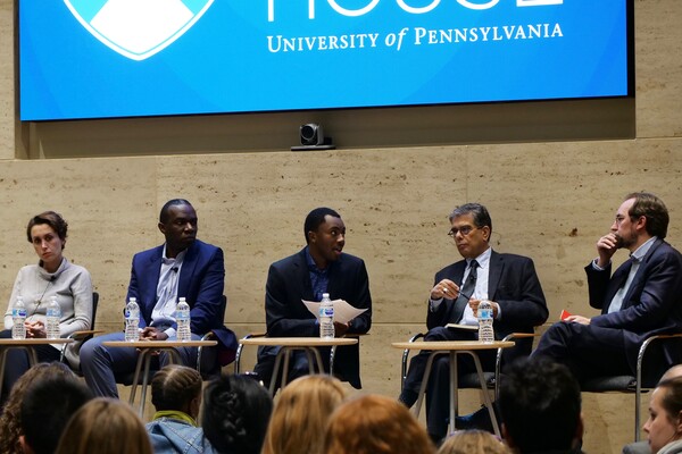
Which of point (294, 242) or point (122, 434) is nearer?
point (122, 434)

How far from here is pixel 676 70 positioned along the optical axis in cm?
1000

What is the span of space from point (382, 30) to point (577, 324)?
3.06 meters

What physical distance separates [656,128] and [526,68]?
91 centimetres

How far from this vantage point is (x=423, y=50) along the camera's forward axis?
34.8 ft

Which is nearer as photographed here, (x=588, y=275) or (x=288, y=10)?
(x=588, y=275)

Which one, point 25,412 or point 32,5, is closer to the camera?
point 25,412

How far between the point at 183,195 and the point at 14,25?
1.84m

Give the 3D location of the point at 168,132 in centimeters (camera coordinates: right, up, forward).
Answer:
(-119, 66, 1148)

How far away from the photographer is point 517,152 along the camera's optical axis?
10337 millimetres

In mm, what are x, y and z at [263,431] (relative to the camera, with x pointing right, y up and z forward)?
(-209, -550, 4444)

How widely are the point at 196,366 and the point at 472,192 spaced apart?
219 centimetres

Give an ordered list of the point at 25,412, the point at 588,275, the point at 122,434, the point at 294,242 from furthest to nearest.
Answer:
1. the point at 294,242
2. the point at 588,275
3. the point at 25,412
4. the point at 122,434

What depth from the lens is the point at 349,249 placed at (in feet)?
35.3

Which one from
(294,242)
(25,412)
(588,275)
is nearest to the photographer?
(25,412)

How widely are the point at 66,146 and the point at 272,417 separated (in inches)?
318

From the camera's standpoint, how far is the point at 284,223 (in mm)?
10895

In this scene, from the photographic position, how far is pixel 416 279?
10605 millimetres

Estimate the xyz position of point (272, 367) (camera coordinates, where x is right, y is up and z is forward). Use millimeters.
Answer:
(-392, -800, 9450)

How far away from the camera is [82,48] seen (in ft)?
38.0

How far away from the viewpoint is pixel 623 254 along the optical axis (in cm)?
1003

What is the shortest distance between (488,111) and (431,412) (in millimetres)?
2497

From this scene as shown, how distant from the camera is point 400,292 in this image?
34.9ft
